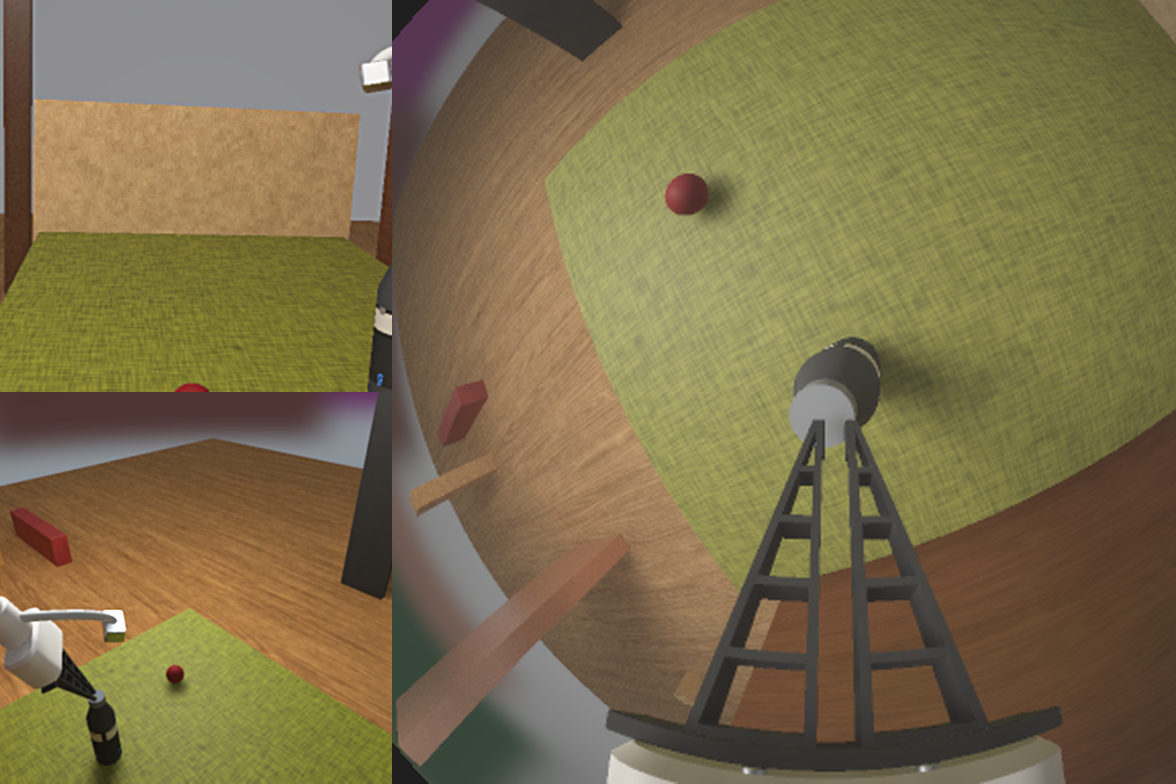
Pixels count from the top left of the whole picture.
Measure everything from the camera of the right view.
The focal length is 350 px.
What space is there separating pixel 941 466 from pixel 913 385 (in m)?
0.086

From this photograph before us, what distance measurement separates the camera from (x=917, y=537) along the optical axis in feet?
1.067

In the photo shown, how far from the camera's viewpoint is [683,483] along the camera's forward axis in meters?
0.389

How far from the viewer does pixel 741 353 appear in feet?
1.091

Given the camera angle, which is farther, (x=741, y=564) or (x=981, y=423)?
(x=741, y=564)

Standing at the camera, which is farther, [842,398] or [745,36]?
[745,36]

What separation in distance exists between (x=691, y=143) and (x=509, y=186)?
2080mm

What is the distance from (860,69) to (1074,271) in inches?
11.31

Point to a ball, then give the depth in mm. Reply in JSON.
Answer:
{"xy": [687, 194], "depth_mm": 274}

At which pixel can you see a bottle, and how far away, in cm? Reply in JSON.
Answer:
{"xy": [834, 397], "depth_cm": 15.2}

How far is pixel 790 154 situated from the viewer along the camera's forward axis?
277mm

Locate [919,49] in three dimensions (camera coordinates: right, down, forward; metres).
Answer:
(0.120, -0.350, 0.212)

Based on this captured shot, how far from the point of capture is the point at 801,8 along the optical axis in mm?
228

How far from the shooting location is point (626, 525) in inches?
60.20

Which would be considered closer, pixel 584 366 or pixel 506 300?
pixel 584 366

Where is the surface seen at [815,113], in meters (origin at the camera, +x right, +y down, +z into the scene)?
(0.020, -0.268, 0.261)

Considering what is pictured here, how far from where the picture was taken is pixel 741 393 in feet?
1.120

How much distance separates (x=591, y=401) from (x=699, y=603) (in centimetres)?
110.8

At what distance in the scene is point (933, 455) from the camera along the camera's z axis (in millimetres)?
303
